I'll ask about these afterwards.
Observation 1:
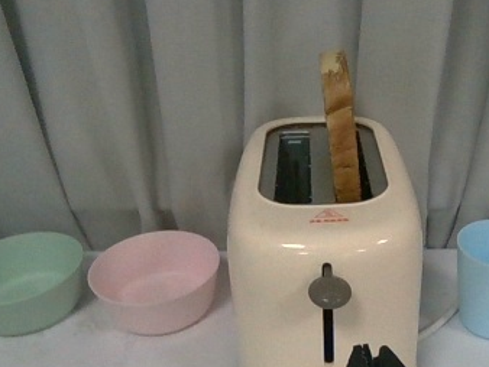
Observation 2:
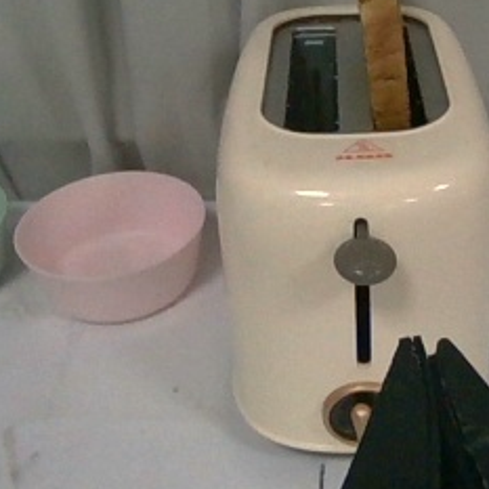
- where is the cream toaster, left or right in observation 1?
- Right
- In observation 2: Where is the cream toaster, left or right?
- Right
